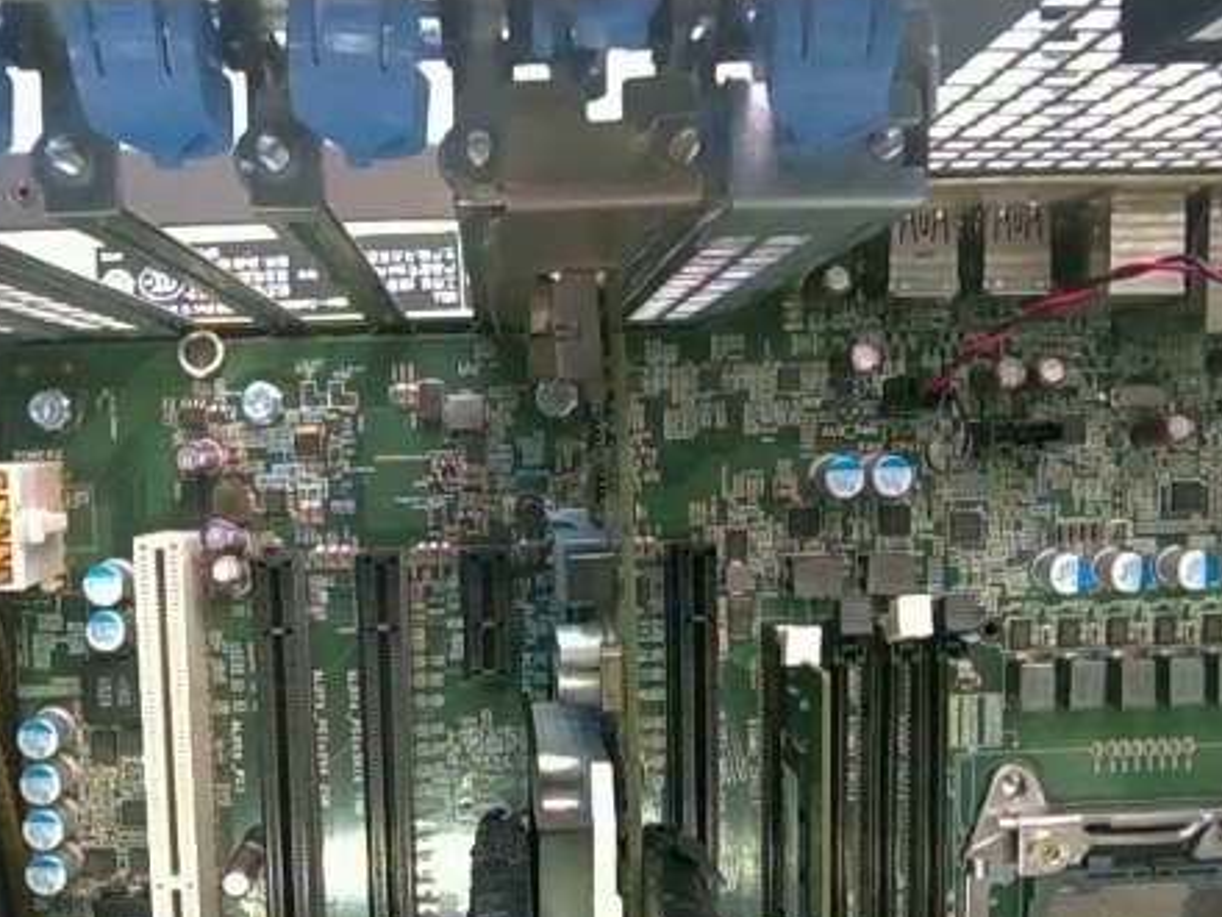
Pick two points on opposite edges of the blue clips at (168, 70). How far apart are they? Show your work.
Actual size ~ 1.2 cm
Endpoints: (79, 92), (220, 58)
Apparent size = sqrt((220 - 79)**2 + (92 - 58)**2) = 145 px
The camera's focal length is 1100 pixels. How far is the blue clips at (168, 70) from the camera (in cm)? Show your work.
Distance from the camera = focal length * actual size / apparent size = 1100 * 1.2 / 145 = 9.1 cm
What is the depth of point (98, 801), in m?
0.22
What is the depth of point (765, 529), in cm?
22.0
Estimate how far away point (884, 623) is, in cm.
21.4
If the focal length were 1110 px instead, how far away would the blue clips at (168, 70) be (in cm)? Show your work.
Distance from the camera = focal length * actual size / apparent size = 1110 * 1.2 / 145 = 9.2 cm
